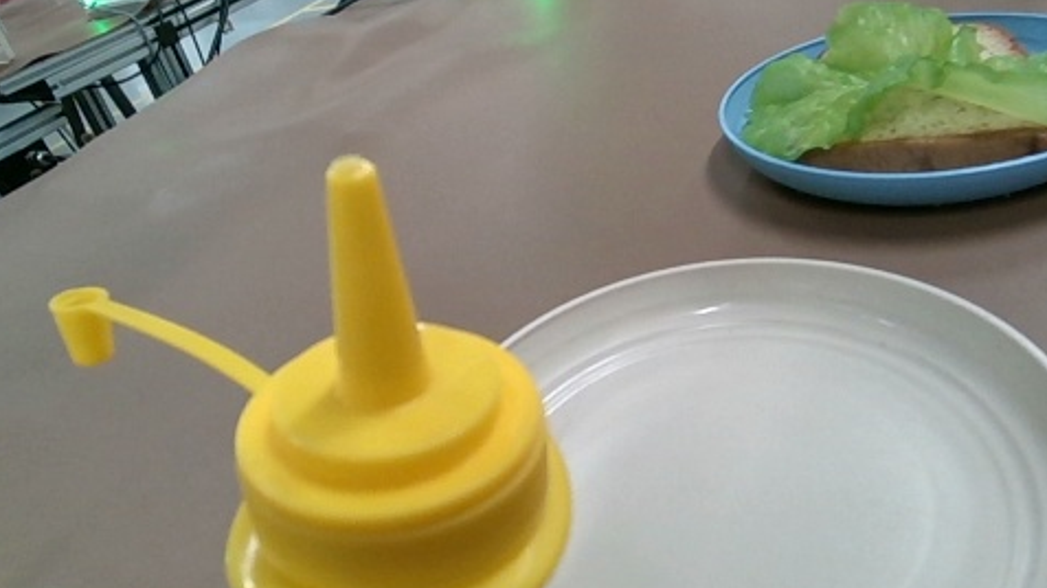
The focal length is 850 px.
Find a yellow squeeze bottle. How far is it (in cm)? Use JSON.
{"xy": [400, 527], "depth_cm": 9.4}
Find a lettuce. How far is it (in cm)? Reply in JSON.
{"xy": [811, 104], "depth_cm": 42.0}
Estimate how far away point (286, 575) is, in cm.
10.0
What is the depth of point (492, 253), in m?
0.446
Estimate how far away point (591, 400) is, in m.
0.317
